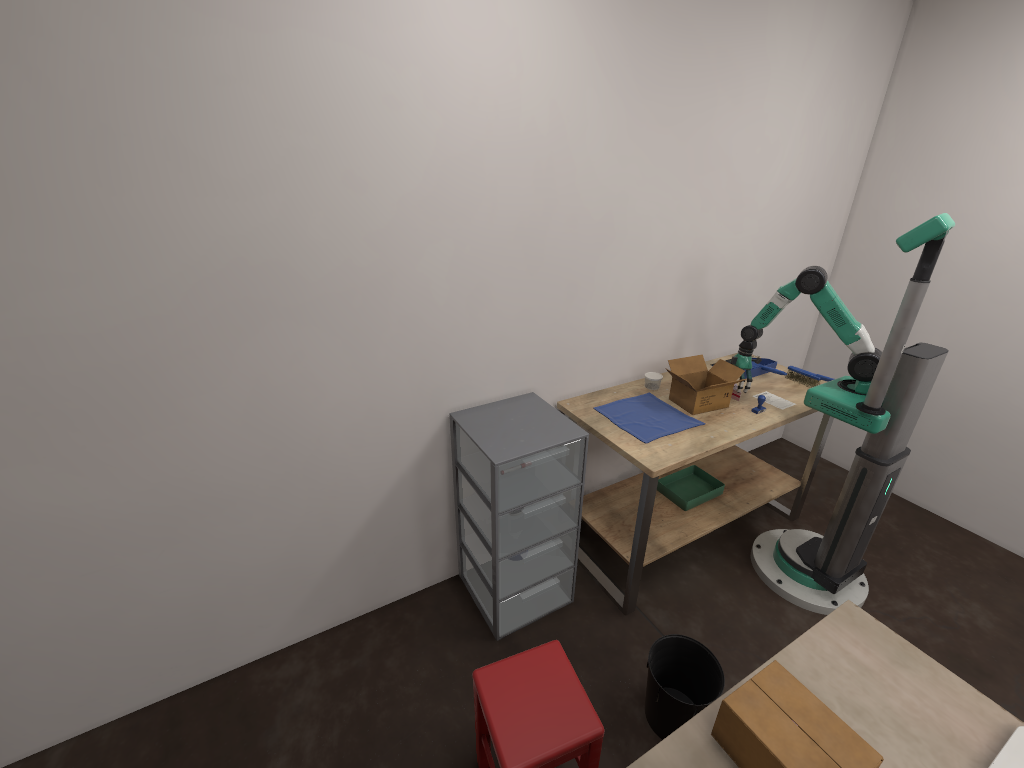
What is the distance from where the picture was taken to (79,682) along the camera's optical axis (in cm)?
151.9

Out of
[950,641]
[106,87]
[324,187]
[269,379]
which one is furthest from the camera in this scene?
[950,641]

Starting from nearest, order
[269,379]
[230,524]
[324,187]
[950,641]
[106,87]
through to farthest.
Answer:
[106,87]
[324,187]
[269,379]
[230,524]
[950,641]

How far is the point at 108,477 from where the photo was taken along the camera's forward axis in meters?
1.336

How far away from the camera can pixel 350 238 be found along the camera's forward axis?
1.411m

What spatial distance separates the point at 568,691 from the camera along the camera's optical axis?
1280mm

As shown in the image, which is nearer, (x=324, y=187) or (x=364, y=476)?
(x=324, y=187)

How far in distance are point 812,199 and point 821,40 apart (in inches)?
28.02

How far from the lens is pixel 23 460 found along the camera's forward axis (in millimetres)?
1224

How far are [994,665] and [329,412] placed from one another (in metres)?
2.728

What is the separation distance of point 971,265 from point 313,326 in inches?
118.54

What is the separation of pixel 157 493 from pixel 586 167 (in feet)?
5.886

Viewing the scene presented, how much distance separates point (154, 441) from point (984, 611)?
3311 millimetres

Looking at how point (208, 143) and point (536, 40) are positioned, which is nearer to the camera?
point (208, 143)

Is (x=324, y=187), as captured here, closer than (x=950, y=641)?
Yes

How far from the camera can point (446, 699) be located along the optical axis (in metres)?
1.699

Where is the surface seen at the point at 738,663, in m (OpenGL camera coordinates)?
(0.891, -1.100, -1.829)

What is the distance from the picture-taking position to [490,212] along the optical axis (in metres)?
1.601

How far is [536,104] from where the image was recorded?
153.7cm

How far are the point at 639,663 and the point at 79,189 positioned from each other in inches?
90.06

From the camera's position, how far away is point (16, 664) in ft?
4.608

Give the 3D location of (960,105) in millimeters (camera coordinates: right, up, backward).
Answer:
(2115, 1313, -2191)

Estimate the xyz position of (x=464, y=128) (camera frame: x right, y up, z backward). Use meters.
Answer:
(-0.149, 0.799, -1.453)
